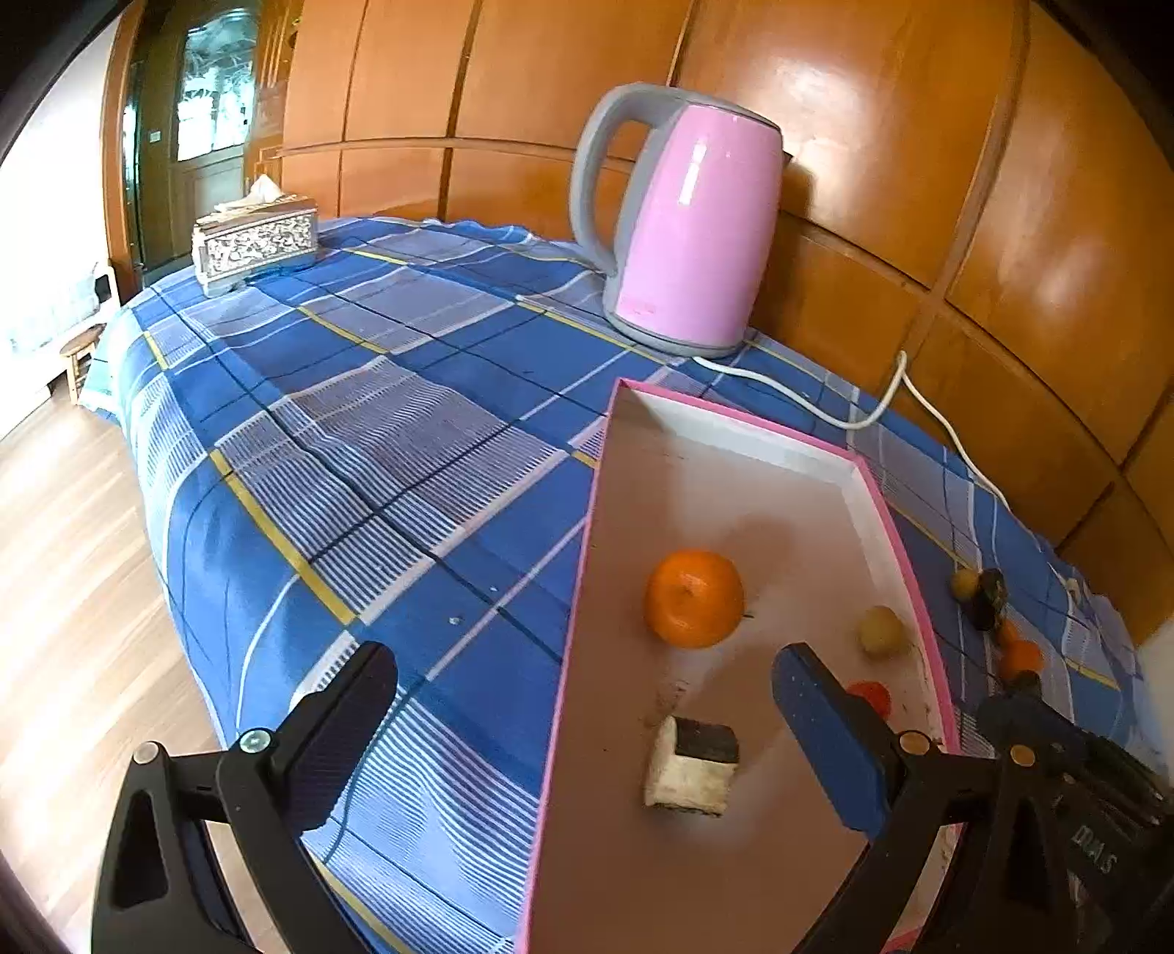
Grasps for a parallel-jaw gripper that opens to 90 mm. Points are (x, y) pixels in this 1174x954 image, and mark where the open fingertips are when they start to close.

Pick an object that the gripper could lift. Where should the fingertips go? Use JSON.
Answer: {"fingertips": [[623, 576], [743, 658]]}

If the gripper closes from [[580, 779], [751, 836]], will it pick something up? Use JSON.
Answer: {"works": true}

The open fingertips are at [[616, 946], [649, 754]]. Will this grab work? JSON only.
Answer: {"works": false, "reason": "finger_hits_object"}

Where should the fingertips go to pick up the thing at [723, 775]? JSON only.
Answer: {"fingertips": [[616, 762], [734, 783]]}

